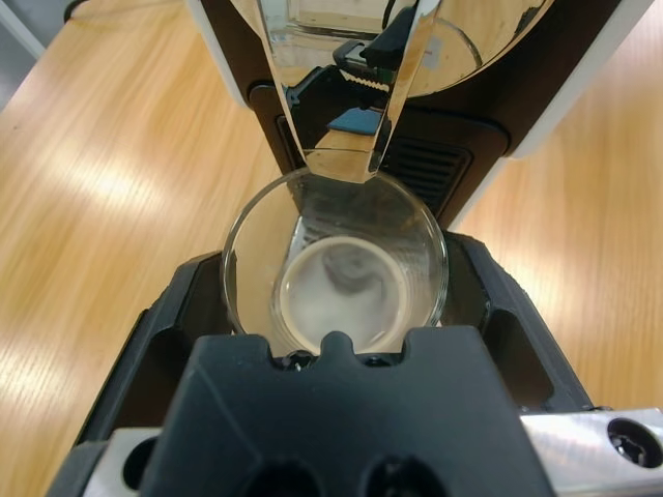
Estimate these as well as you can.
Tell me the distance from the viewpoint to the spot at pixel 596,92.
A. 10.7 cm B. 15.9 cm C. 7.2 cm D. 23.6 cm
D

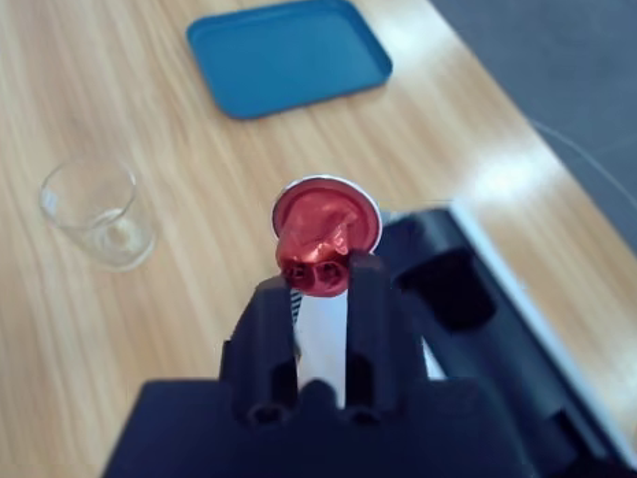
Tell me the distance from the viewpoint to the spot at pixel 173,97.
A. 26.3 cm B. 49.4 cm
B

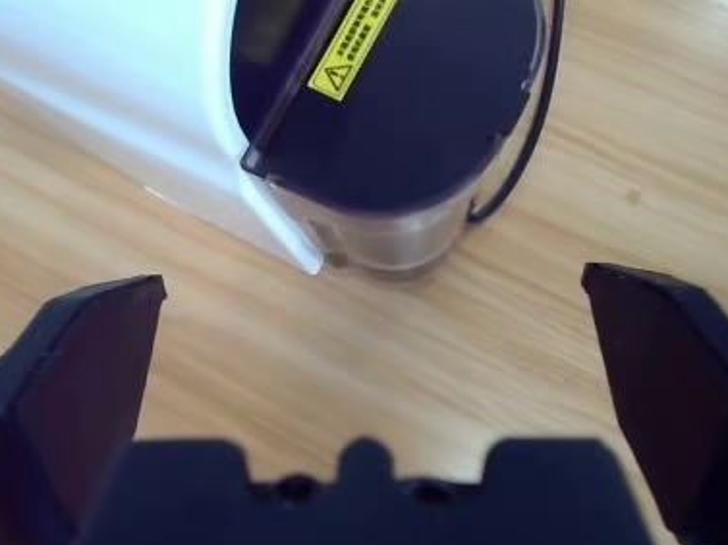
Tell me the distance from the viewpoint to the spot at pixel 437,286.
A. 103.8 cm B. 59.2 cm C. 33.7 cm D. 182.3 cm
C

